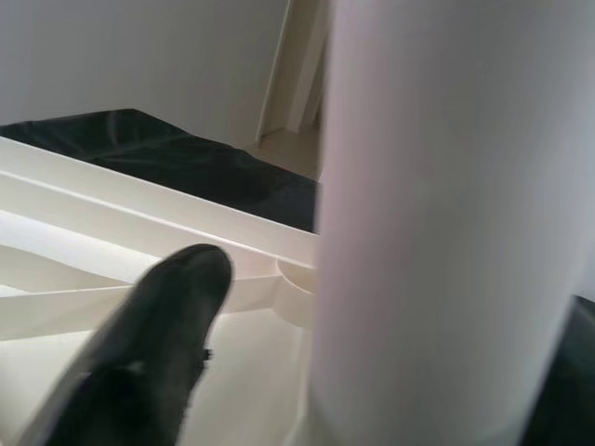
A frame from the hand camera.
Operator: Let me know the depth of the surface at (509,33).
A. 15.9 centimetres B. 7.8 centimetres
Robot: B
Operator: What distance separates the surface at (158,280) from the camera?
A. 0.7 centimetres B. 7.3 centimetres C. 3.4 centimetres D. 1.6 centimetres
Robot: B
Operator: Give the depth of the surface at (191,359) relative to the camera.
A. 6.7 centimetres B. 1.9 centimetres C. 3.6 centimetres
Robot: A
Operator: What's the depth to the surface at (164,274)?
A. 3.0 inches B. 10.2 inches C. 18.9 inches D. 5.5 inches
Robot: A
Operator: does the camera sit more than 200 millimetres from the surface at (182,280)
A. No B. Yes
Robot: A
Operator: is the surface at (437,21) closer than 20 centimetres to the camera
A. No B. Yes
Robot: B
